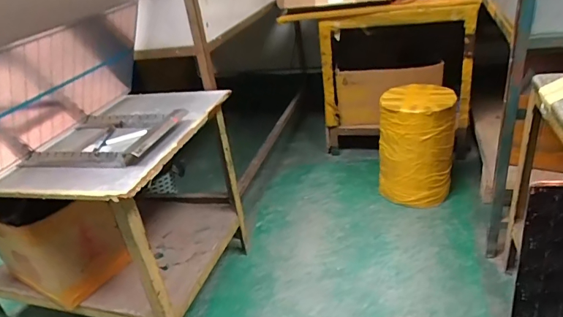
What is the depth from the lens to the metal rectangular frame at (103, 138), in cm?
83.3
